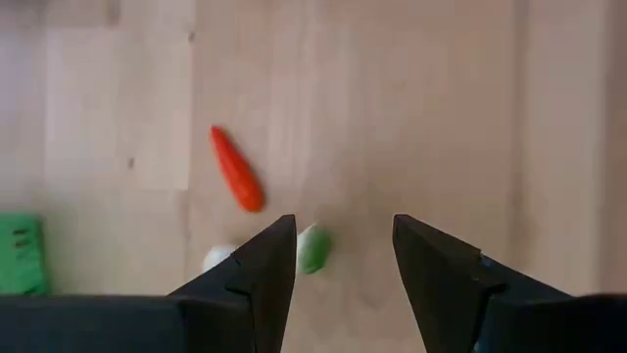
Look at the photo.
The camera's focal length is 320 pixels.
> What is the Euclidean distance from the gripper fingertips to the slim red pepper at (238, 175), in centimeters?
9.0
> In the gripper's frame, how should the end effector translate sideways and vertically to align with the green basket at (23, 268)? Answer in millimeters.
left 176 and down 53
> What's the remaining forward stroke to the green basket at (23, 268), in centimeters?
5.3
